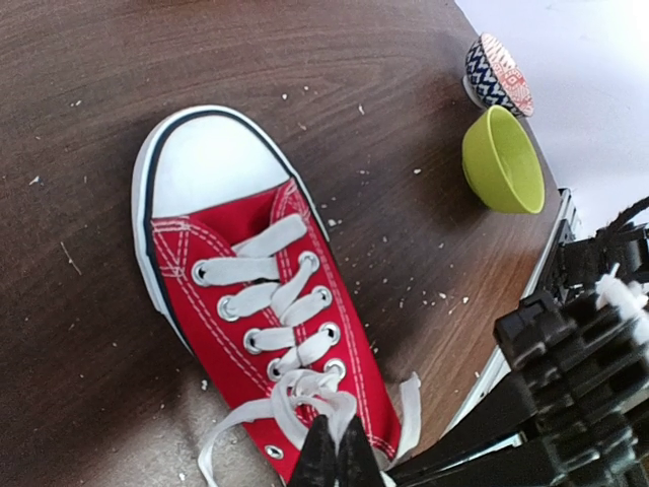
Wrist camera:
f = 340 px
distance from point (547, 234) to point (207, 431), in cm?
Roughly 47.8 cm in a straight line.

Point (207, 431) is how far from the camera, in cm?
Roughly 14.6 cm.

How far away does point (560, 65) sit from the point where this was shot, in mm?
434 mm from the camera.

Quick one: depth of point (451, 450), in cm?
11.2 cm, roughly.

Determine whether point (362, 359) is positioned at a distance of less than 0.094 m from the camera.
No.

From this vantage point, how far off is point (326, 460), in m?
Roughly 0.070 m.

